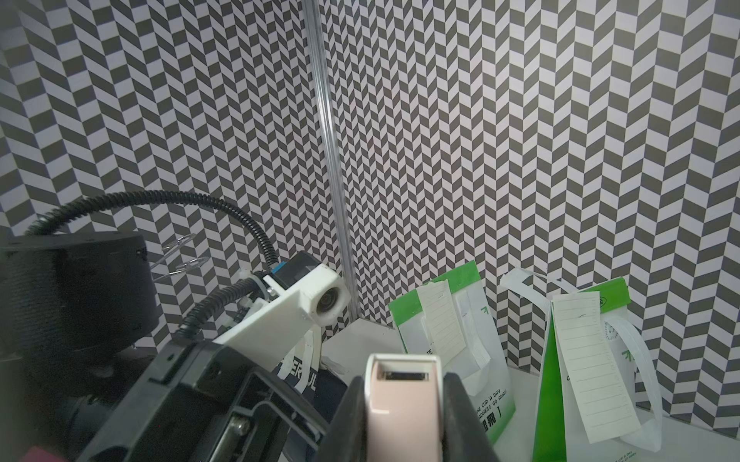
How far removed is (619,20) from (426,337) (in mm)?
491

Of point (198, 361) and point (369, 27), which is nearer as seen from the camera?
point (198, 361)

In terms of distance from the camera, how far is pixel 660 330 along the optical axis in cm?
41.3

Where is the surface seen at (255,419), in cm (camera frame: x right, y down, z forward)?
(-6.6, 8.1, 12.6)

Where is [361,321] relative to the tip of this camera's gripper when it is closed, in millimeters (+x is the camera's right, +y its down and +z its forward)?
(-93, 186, 730)

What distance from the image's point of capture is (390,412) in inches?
2.82

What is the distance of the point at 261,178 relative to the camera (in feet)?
2.061

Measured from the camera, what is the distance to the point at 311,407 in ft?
0.425

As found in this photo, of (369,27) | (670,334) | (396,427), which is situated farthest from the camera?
(369,27)

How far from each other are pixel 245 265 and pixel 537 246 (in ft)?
2.080

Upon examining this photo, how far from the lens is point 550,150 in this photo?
44.5 cm

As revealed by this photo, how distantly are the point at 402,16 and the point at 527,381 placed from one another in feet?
2.530

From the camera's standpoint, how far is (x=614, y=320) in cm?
31.4

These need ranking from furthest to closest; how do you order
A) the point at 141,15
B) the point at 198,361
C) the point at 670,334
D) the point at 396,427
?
the point at 141,15
the point at 670,334
the point at 198,361
the point at 396,427

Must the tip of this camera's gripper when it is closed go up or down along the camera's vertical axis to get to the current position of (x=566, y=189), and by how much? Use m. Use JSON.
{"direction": "up", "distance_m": 0.136}

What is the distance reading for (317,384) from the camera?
0.376 metres

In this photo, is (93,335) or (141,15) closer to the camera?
(93,335)

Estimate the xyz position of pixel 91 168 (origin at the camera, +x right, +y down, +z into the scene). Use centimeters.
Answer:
(-48.2, -11.1, 41.6)

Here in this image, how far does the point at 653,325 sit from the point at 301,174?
78.8 cm

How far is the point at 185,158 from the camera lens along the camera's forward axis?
51.0 centimetres

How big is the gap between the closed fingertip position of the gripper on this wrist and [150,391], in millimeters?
105

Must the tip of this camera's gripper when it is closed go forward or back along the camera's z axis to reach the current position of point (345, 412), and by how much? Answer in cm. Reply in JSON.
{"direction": "back", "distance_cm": 2.6}

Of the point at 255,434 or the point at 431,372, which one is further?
the point at 255,434

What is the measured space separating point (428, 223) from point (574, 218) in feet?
0.950

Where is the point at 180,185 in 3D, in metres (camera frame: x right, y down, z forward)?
(-0.413, -0.104, 0.505)

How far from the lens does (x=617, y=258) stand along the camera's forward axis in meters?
0.424

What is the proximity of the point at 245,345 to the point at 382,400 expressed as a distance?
0.116 m
